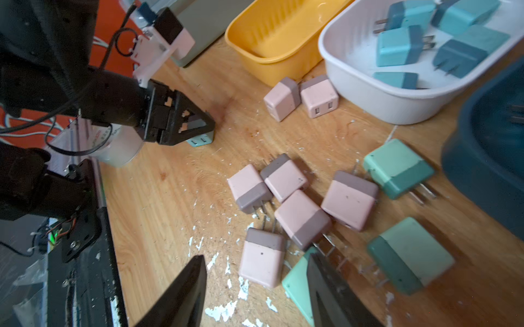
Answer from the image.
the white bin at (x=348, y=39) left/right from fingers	right: 13.3 cm
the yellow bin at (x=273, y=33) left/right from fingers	right: 3.3 cm
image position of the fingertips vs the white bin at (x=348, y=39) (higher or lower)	lower
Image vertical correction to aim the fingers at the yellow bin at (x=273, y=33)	up
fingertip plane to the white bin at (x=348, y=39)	25.4 cm
